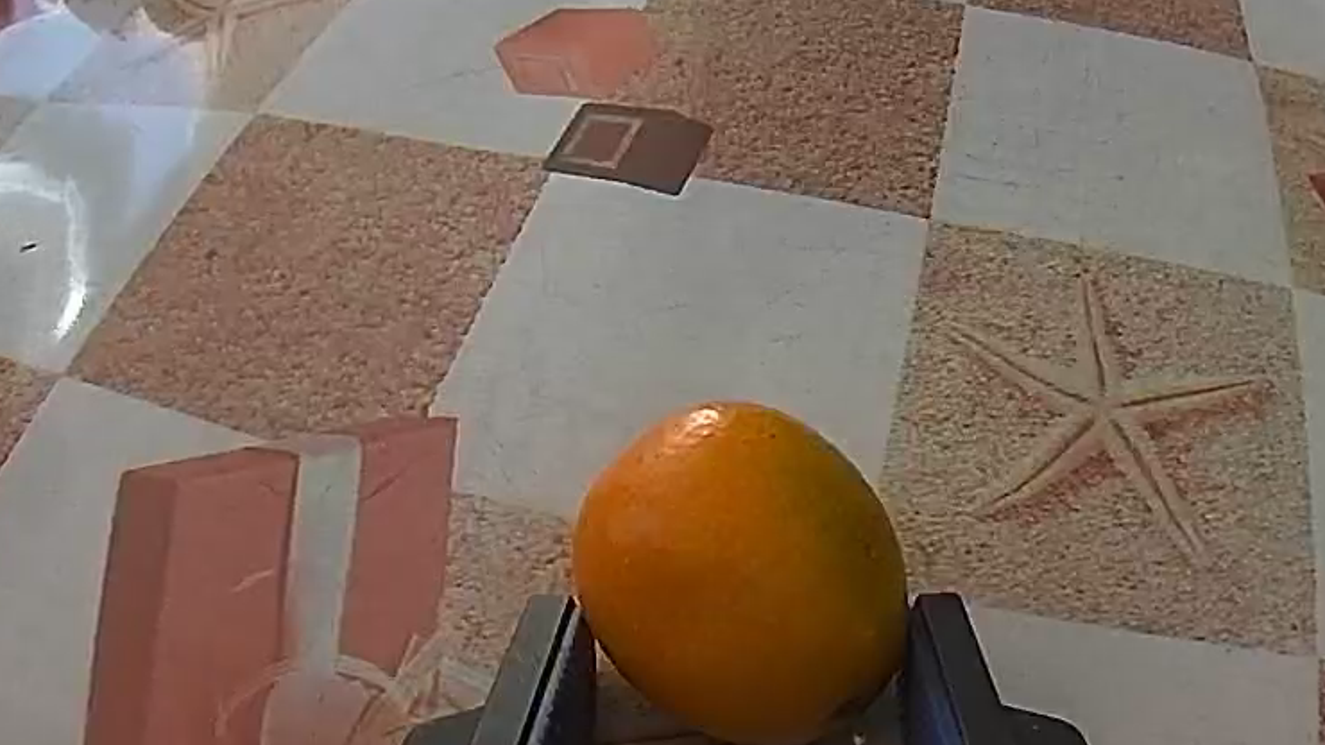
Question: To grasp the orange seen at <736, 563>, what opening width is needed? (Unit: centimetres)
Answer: 3.6 centimetres

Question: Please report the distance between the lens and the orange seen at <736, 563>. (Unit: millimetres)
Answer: 104 millimetres

